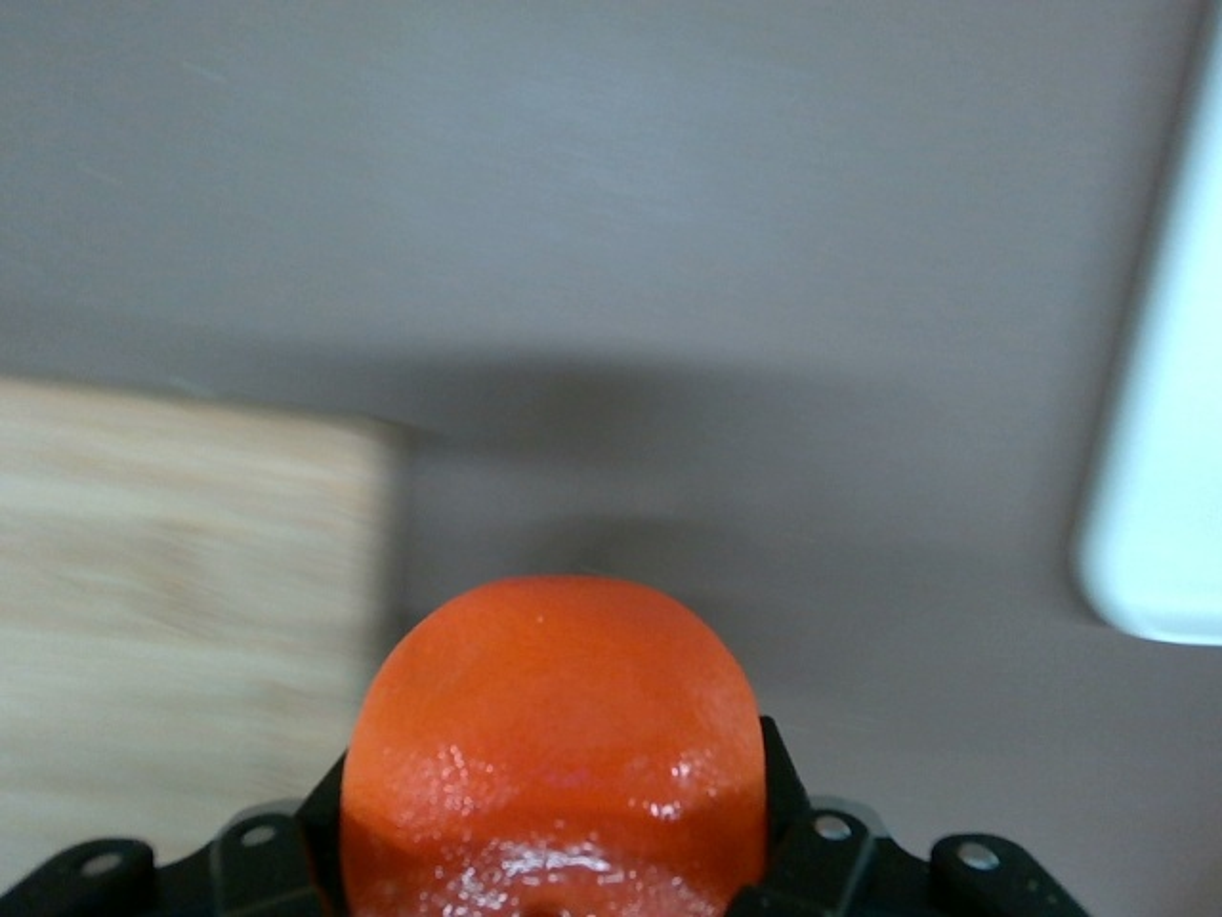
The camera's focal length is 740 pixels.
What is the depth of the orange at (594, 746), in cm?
12.1
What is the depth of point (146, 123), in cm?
20.2
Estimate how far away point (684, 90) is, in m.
0.21
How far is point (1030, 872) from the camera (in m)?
0.10
